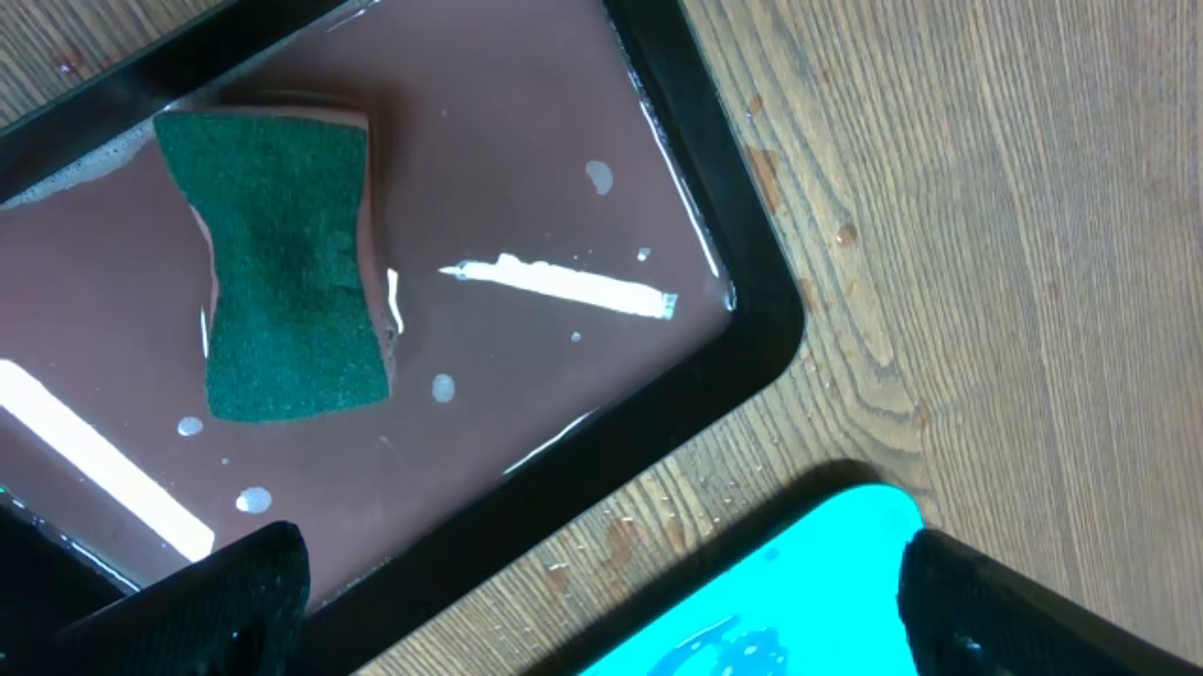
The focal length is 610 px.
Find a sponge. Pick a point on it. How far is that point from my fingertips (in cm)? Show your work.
Where the fingertips would meet: pixel (598, 556), depth ~ 9.5 cm
Sponge: pixel (269, 169), depth ~ 16.7 cm
Ahead = object depth - fingertip depth = 16.7 - 9.5 = 7.2 cm
Right of the fingertips ~ -9.1 cm
Down from the fingertips ~ -8.1 cm
Distance = sqrt(ahead**2 + right**2 + down**2) = sqrt(7.2**2 + (-9.1)**2 + (-8.1)**2) = 14.2 cm
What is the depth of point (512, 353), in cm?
23.5
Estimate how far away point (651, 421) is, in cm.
24.1
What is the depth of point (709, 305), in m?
0.25
